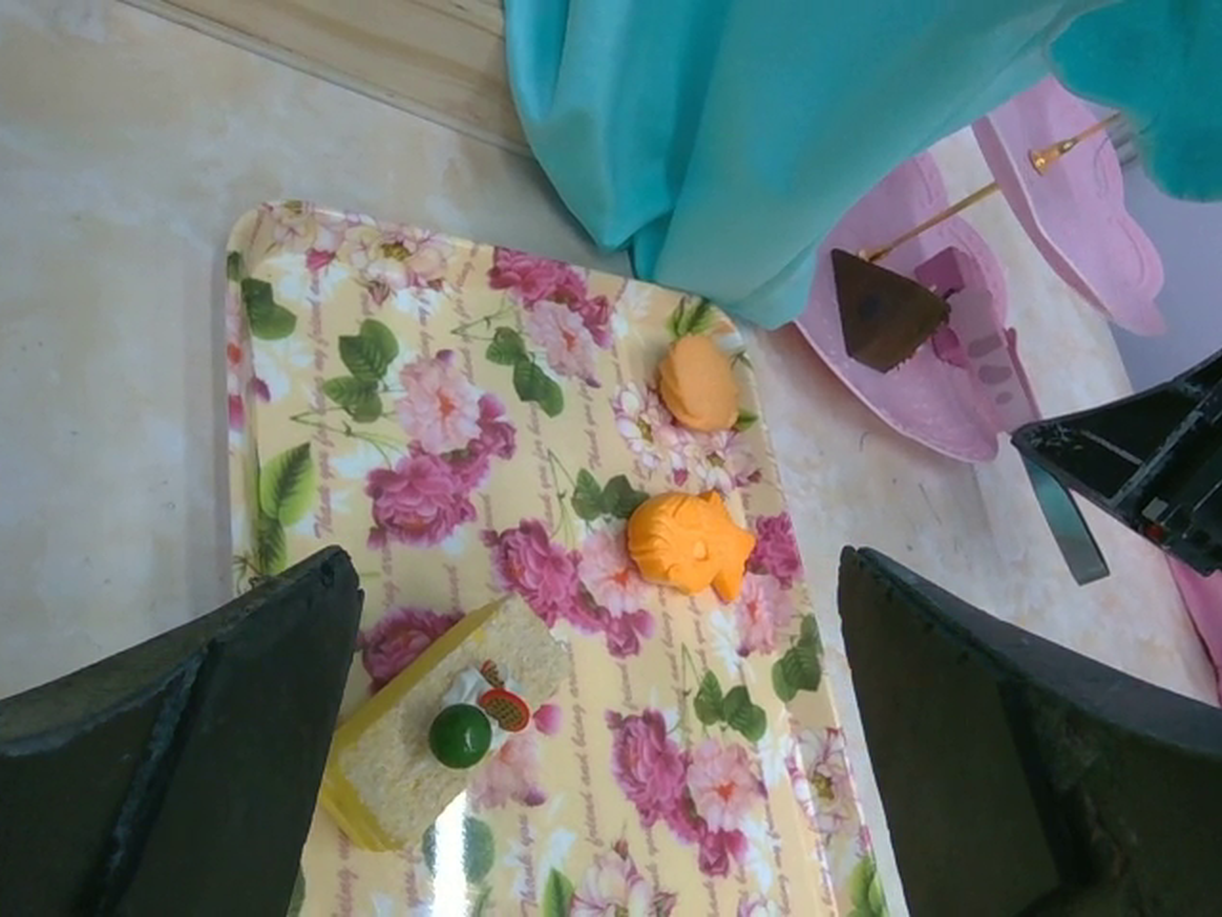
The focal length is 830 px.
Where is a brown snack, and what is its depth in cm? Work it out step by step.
Pixel: (894, 314)
Edge pixels: (857, 359), (894, 273)
Apparent size = sqrt((894 - 857)^2 + (359 - 273)^2) = 94 px
Real size ≈ 4.7 cm
Distance = focal length * real size / apparent size = 830 * 4.7 / 94 = 41.5 cm
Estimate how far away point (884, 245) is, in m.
0.497
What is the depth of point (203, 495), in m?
0.219
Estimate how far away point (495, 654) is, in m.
0.210
